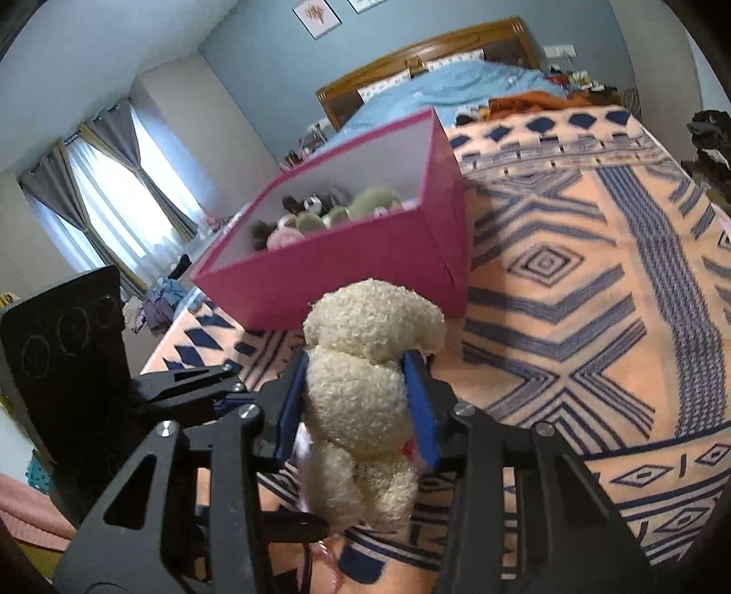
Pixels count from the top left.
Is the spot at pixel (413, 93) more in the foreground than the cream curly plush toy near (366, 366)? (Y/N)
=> N
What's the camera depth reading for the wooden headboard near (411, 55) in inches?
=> 58.8 in
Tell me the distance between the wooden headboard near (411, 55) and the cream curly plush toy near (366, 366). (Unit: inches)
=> 88.1 in
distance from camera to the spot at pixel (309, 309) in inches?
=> 10.5 in
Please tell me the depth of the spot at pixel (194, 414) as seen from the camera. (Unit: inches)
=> 5.0 in
